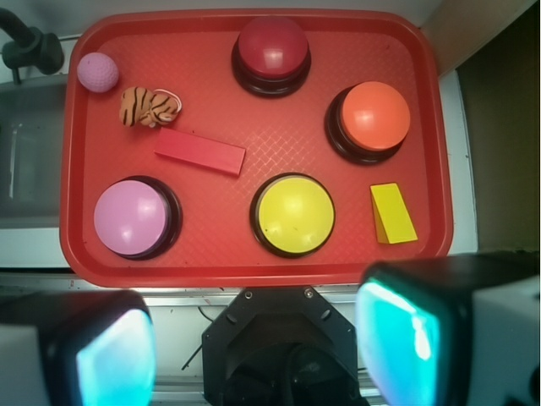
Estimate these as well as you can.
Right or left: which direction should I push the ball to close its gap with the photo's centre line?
Right
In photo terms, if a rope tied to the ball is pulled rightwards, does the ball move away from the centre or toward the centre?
Toward the centre
